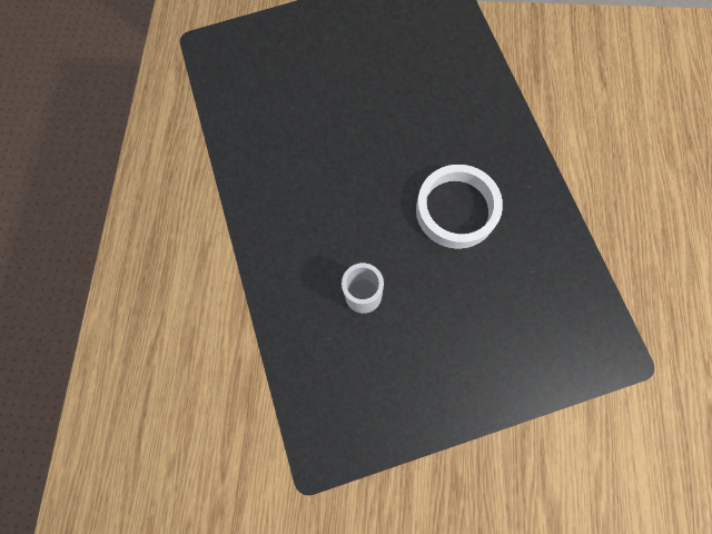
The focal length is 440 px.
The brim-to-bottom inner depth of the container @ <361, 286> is 5.5 cm.
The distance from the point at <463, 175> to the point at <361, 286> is 17.7 cm.
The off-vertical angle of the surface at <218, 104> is 90°.
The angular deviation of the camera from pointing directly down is 15°.
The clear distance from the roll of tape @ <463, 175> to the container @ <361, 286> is 8.2 cm.
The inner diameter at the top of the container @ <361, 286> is 3.3 cm.
